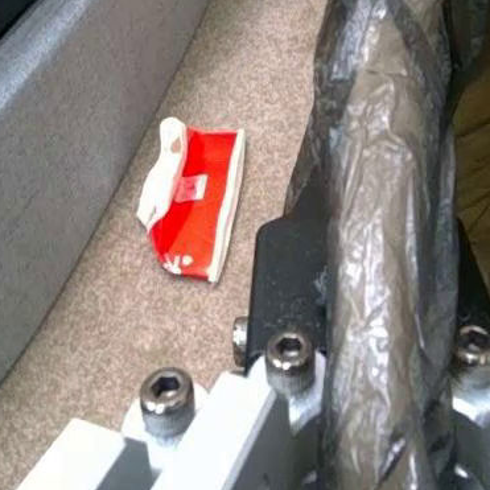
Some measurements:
the red packet est. width - 3.7 inches
the red packet real-world length - 5.5 inches
